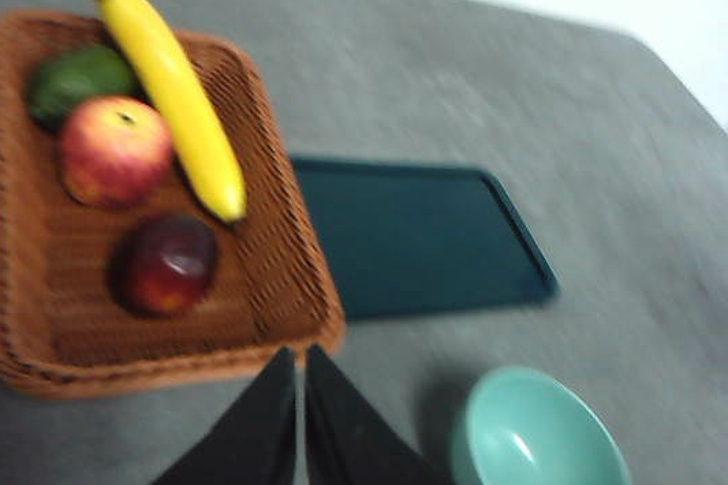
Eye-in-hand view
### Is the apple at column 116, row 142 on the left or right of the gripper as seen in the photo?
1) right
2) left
2)

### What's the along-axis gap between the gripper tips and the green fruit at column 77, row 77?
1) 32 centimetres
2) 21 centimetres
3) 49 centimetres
1)

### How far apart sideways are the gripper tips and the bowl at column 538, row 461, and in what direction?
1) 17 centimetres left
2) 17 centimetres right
2)

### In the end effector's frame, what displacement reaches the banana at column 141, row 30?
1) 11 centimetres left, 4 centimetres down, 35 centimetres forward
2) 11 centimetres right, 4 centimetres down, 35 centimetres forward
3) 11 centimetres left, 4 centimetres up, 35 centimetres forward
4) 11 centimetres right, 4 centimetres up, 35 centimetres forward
3)

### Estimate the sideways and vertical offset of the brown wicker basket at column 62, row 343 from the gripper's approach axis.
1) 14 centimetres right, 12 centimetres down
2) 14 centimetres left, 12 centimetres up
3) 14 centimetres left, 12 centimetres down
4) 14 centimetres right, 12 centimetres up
3)

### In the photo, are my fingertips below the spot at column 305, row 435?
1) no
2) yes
1)

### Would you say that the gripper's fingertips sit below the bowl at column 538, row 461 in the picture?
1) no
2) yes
1)

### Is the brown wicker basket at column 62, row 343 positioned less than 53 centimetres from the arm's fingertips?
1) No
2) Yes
2)

